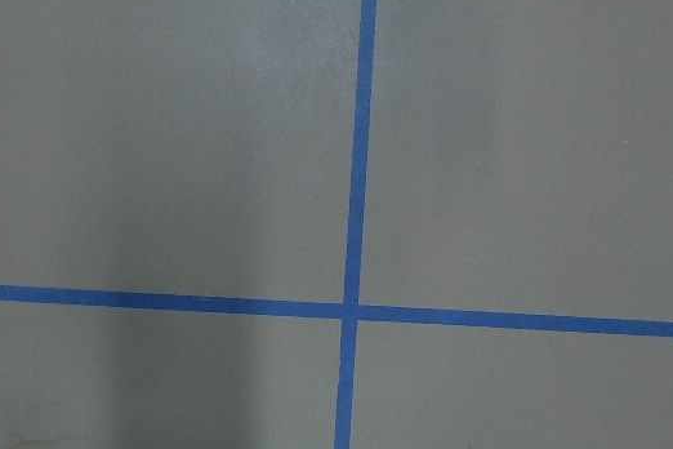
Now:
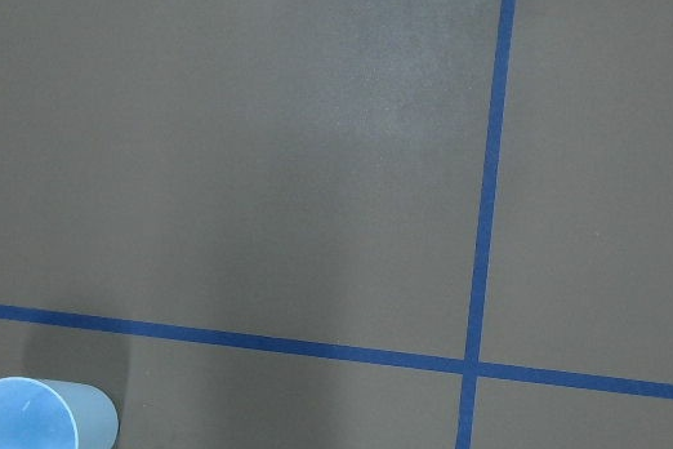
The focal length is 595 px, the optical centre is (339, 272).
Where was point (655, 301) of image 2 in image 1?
[538, 231]
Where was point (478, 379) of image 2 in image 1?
[359, 324]
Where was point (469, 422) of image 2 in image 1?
[351, 369]
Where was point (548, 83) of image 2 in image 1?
[421, 2]
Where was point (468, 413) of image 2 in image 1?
[350, 360]
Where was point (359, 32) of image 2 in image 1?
out of view
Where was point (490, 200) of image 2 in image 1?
[364, 132]
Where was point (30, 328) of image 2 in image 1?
out of view
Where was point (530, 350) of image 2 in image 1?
[412, 289]
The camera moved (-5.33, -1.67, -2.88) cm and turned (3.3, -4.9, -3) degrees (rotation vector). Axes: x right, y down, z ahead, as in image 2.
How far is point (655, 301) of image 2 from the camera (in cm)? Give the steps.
Same point in image 1: (538, 231)
Lens distortion: small
Without the rotation = (538, 231) rotated by (-3.3, 4.9, 3) degrees = (597, 277)
Shift in x = 597 − 655 = -58 px
Pixels from centre = 597 − 339 = 258 px
Depth = (focal length × move right − pixels from centre × move ahead) / shift = (595 × (-5.33) − 258 × (-2.88)) / (-58) = (-3171.35 − (-743.04)) / (-58) = -2428.31 / (-58) = 41.9 cm
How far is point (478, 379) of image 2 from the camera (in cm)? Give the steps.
Same point in image 1: (359, 324)
Lens distortion: small
Without the rotation = (359, 324) rotated by (-3.3, 4.9, 3) degrees = (407, 362)
Shift in x = 407 − 478 = -71 px
Pixels from centre = 407 − 339 = 68 px
Depth = (focal length × move right − pixels from centre × move ahead) / shift = (595 × (-5.33) − 68 × (-2.88)) / (-71) = (-3171.35 − (-195.84)) / (-71) = -2975.51 / (-71) = 41.9 cm
